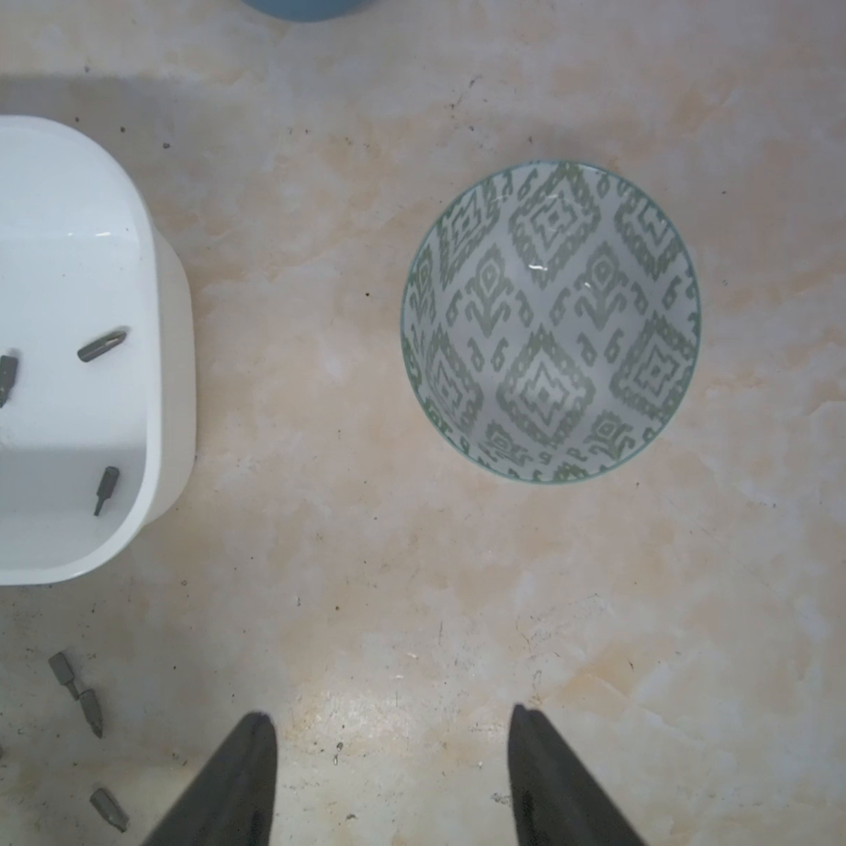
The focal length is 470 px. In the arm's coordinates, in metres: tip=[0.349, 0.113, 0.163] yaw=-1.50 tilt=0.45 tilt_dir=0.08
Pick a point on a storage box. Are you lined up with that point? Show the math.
Storage box: pixel (169, 411)
Where the gripper would land: (398, 542)
Gap right in the image ≈ -0.092 m
Gap up in the image ≈ 0.060 m
Image right, in the arm's axes = (cos(yaw), sin(yaw)) = (cos(-1.50), sin(-1.50)) = (0.071, -0.997)
Image up, in the arm's axes = (-sin(yaw), cos(yaw)) = (0.997, 0.071)
Move = gap right * image right + gap up * image up = -0.092 * (0.071, -0.997) + 0.060 * (0.997, 0.071) = (0.053, 0.096) m
New position = tip + move = (0.349, 0.113) + (0.053, 0.096) = (0.402, 0.209) m
Distance to move = sqrt(0.053^2 + 0.096^2) = 0.110 m
Lined up (within 0.02 m)? 0.110 >= 0.02, so no
